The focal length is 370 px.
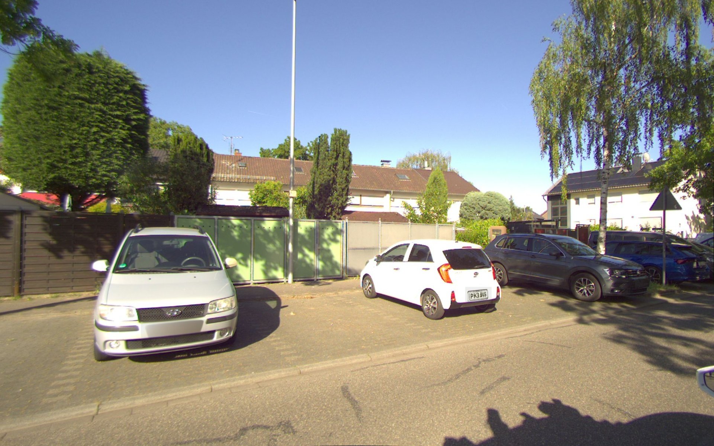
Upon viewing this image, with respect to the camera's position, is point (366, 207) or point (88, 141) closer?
point (88, 141)

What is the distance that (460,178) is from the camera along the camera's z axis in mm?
39723

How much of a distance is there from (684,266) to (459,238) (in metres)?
7.30

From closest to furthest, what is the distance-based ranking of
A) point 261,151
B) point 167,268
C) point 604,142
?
point 167,268 → point 604,142 → point 261,151

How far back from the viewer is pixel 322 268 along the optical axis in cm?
1173

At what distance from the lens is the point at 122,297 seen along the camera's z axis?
444cm

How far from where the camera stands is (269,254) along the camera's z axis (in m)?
10.8

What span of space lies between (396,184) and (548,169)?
842 inches

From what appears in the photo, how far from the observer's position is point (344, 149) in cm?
1325

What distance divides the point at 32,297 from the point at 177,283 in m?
5.77

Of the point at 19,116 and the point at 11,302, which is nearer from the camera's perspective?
the point at 11,302

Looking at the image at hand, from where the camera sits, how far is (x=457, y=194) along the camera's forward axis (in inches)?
1418

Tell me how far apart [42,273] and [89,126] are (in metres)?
7.49

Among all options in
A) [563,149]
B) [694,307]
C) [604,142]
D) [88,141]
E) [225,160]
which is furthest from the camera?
[225,160]

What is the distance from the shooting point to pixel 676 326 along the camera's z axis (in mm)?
6707

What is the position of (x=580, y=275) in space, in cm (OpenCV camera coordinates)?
(564, 123, 936)

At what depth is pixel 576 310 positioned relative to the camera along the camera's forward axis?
8.42 m

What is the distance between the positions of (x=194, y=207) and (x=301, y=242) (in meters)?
4.05

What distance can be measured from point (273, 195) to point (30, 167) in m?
12.6

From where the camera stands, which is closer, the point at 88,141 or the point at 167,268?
the point at 167,268

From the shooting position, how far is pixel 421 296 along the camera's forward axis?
738 cm

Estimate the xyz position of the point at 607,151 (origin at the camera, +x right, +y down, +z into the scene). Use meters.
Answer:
(7.40, -2.12, 10.93)

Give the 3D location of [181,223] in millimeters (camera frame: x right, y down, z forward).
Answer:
(-5112, -67, 10485)
